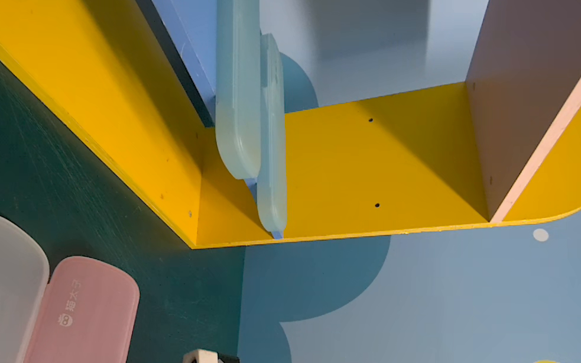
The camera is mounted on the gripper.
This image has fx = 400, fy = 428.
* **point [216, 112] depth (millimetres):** 314
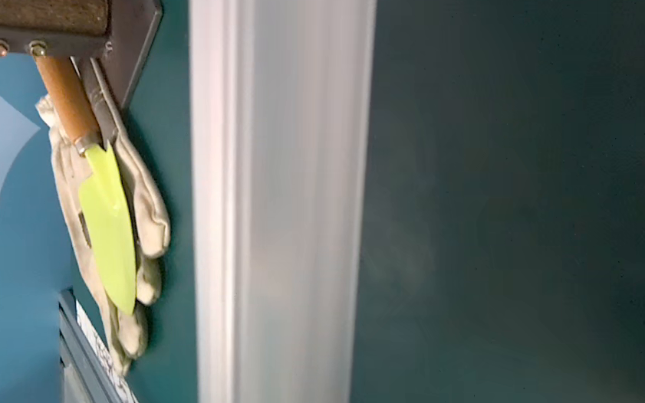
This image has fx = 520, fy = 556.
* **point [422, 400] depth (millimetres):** 147
